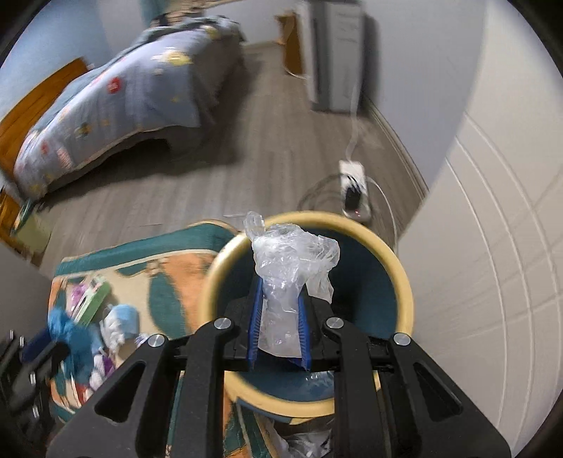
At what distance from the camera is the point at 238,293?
12.14 inches

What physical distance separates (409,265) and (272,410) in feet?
1.342

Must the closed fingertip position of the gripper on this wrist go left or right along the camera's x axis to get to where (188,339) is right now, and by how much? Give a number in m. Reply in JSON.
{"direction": "left", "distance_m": 0.037}

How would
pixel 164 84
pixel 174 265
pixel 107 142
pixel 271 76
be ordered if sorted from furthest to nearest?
pixel 271 76 > pixel 107 142 > pixel 164 84 > pixel 174 265

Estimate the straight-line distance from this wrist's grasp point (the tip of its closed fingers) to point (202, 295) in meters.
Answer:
0.162

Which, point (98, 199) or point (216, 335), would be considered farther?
point (98, 199)

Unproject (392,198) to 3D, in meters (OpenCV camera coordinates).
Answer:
(0.361, -0.104, 0.619)

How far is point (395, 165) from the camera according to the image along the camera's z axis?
0.693m

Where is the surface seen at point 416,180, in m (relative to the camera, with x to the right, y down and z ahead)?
(0.439, -0.159, 0.576)

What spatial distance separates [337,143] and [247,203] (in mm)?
429

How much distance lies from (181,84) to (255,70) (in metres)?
1.253

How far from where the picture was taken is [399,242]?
1.564ft

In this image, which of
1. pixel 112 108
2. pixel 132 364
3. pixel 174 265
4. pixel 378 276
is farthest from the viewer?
pixel 112 108

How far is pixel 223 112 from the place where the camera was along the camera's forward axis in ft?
3.443

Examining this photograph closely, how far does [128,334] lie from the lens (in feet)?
0.792

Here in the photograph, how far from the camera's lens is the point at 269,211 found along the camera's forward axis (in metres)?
0.646

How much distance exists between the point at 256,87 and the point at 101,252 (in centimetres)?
133.6

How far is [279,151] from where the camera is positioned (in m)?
0.792

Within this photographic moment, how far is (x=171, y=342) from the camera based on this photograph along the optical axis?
0.068 m

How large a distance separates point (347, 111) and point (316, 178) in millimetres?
520

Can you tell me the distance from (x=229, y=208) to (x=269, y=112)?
0.620m

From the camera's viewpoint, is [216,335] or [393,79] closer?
[216,335]

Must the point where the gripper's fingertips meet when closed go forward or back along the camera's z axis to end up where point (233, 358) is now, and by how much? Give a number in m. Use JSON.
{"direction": "back", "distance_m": 0.064}

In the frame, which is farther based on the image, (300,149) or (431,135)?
(300,149)

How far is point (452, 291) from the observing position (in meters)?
0.250

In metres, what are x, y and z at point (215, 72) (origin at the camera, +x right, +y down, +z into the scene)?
(-0.370, -0.934, 0.985)

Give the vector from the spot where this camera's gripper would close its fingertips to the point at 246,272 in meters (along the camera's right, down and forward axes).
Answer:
(-0.049, 0.025, 0.184)
